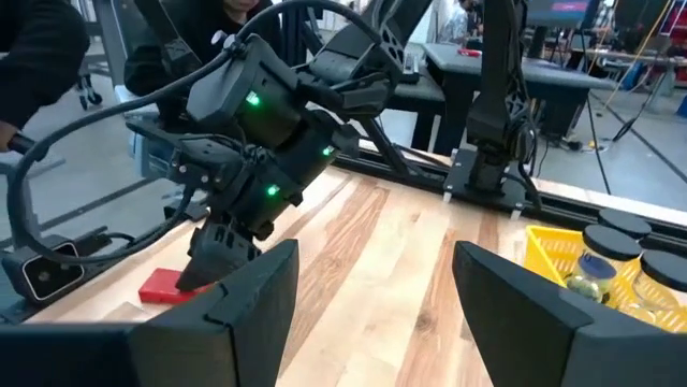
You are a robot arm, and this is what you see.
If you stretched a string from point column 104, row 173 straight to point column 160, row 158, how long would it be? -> About 99.5 centimeters, straight-line.
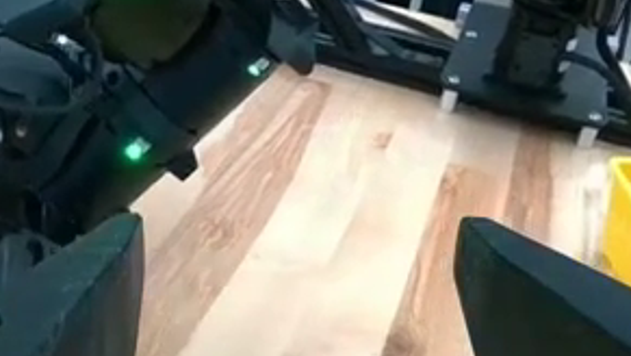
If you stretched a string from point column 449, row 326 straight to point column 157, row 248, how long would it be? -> About 16.4 centimeters, straight-line.
